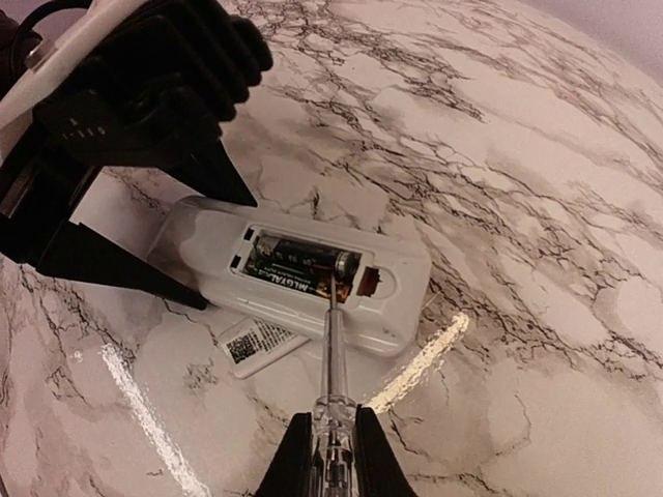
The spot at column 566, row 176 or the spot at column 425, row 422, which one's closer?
The spot at column 425, row 422 is closest.
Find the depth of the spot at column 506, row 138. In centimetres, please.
Maybe 21.6 centimetres.
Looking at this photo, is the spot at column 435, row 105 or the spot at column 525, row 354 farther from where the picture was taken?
The spot at column 435, row 105 is further away.
